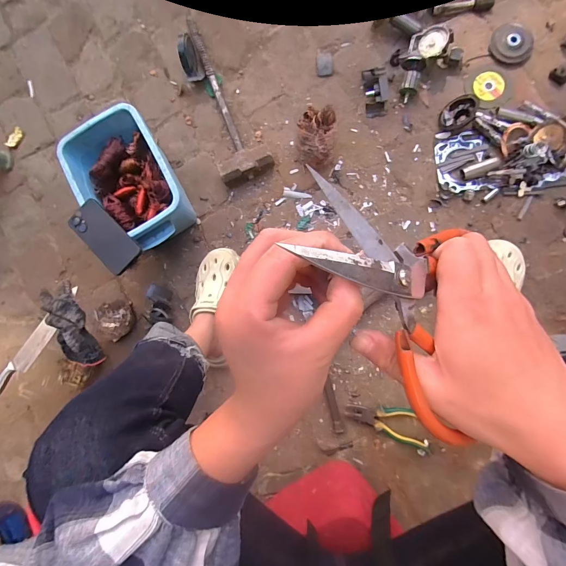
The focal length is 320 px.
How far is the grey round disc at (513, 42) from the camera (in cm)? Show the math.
Opposite edges: (488, 44), (533, 44)
True span ≈ 10.0 cm
Apparent span = 533 - 488 = 45 px
Depth = focal length · true span / apparent span = 320 · 10.0 / 45 = 71.1 cm
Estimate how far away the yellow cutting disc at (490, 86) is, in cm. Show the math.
Opposite edges: (471, 86), (505, 86)
True span ≈ 7.3 cm
Apparent span = 505 - 471 = 34 px
Depth = focal length · true span / apparent span = 320 · 7.3 / 34 = 68.7 cm
